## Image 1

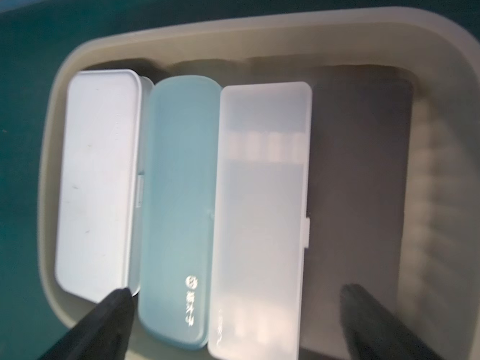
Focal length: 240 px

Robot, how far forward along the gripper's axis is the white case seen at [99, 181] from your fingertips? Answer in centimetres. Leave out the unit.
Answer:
12.9
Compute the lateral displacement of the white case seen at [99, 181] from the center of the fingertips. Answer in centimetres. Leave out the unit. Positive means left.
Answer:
+12.3
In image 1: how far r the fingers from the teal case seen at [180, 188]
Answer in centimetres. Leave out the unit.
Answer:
12.3
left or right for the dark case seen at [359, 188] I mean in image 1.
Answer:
right
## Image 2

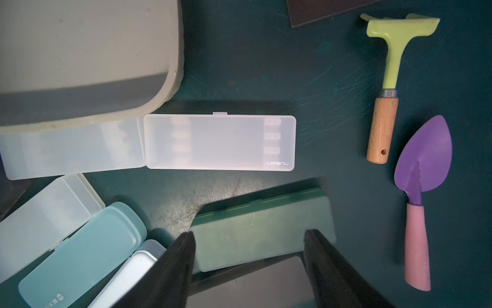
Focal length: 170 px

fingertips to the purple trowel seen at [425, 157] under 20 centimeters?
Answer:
No
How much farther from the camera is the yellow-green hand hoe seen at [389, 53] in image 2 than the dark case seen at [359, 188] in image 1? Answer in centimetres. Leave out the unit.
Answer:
3.4
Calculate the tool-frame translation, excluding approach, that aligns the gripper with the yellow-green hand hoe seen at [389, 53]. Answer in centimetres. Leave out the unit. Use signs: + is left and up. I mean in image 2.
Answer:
-16.8, +9.2
